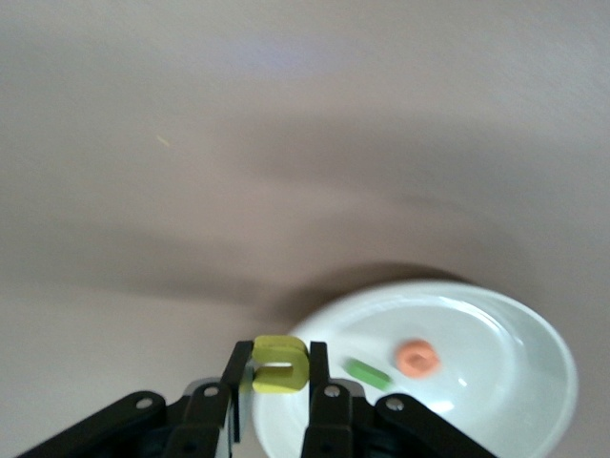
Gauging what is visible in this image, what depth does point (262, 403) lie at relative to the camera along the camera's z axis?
22.6cm

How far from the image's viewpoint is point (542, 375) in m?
0.23

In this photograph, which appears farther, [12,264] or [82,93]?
[12,264]

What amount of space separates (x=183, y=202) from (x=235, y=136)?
0.05 metres

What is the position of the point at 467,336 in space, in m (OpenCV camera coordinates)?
(0.101, 0.067, 0.231)

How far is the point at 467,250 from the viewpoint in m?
0.21

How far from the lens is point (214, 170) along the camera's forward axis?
0.19 metres

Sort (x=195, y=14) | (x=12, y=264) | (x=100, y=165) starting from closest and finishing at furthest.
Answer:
1. (x=195, y=14)
2. (x=100, y=165)
3. (x=12, y=264)

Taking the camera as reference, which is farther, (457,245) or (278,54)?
(457,245)

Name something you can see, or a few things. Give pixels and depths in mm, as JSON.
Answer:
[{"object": "round cream-beige plate", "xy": [496, 402], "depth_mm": 253}]

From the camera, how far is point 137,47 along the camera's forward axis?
0.553ft

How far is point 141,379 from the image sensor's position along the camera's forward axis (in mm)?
251

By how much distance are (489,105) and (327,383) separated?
5.93 inches

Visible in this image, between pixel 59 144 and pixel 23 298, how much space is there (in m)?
0.10

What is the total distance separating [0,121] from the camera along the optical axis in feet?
0.59

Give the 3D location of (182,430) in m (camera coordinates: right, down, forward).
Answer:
(-0.032, 0.051, 0.093)

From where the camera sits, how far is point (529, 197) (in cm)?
19.9

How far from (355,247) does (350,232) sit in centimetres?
1.0
